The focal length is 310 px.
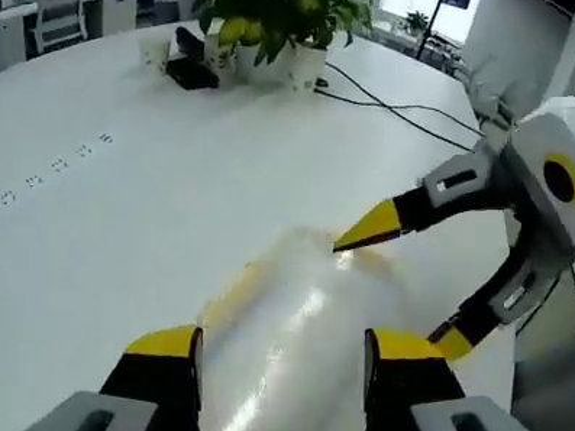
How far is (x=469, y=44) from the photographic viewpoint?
12.880ft

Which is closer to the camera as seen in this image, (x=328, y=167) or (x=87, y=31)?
(x=328, y=167)

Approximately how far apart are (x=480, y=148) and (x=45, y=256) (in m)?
0.37

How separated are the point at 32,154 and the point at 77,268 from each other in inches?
8.82

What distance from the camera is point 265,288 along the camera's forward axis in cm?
26.9

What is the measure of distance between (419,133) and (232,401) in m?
0.63

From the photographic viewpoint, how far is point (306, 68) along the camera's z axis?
1.812 ft

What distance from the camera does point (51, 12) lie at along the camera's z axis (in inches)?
60.48

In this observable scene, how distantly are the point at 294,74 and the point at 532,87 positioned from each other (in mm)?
4089

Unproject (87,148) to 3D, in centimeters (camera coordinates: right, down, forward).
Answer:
(-27.3, -8.6, 34.7)

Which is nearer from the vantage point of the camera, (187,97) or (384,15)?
(187,97)

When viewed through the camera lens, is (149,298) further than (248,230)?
No

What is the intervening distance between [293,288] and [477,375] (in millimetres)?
213

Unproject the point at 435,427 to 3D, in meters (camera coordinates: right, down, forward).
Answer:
(0.033, 0.048, 0.050)

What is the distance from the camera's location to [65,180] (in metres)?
0.30

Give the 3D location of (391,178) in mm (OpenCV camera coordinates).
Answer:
(161, -55, 451)

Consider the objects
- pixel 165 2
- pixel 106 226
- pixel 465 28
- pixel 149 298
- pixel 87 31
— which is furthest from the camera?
pixel 465 28

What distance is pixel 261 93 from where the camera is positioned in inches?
22.81

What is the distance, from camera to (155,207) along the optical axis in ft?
1.01

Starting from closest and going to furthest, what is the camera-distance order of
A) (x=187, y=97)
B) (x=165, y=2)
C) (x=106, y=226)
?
(x=106, y=226) < (x=187, y=97) < (x=165, y=2)

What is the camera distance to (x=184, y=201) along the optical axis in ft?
1.06

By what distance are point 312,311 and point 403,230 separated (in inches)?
4.91

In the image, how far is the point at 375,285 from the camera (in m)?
0.30
